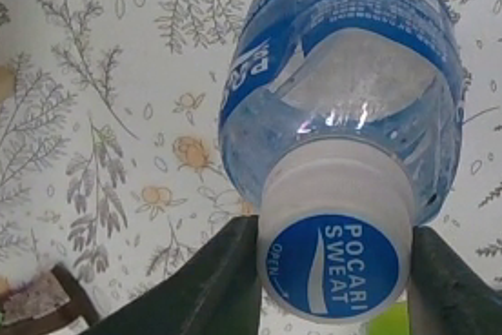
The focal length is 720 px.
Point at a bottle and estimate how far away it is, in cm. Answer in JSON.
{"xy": [341, 126], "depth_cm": 15.0}
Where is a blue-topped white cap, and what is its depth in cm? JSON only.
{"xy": [337, 215], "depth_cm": 12.9}
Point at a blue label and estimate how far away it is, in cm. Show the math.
Position in the image: (331, 263)
Endpoints: (264, 266), (399, 266)
Apparent span = 399 - 264 = 135 px
True span ≈ 2.5 cm
Depth = focal length × true span / apparent span = 720 × 2.5 / 135 = 13.3 cm
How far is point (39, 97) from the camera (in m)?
0.383
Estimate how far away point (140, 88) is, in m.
0.370
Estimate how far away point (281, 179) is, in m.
0.140
